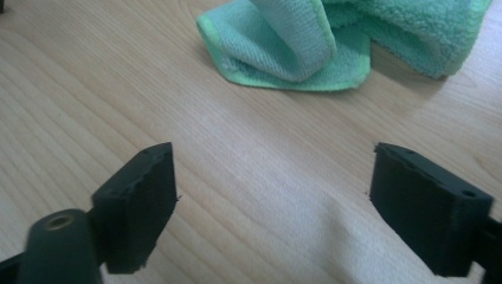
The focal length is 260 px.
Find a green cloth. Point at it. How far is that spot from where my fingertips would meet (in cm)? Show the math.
Where the fingertips would meet: pixel (270, 156), depth ≈ 11.2 cm
Green cloth: pixel (288, 44), depth ≈ 14.4 cm
Ahead = object depth - fingertip depth = 14.4 - 11.2 = 3.2 cm
Right of the fingertips ≈ 1.2 cm
Down from the fingertips ≈ -6.1 cm
Total distance = √(ahead² + right² + down²) = √(3.2² + 1.2² + (-6.1)²) = 7.0 cm
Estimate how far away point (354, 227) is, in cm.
12.7
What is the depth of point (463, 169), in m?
0.137
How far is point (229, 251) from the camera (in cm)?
12.5
